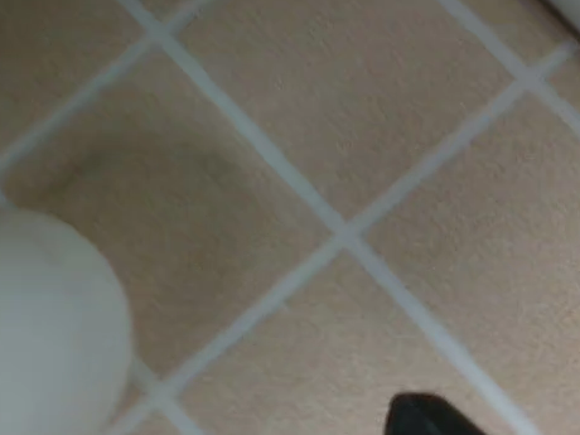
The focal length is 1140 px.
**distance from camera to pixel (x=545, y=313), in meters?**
It's about 0.182 m away.

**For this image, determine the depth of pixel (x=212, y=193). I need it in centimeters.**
18.5 cm.

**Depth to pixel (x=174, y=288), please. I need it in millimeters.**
That's 181 mm.

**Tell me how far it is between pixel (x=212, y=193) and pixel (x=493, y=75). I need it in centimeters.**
approx 4.9 cm

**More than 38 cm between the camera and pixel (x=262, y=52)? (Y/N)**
N.

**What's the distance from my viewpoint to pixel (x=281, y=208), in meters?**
0.184 m or so.

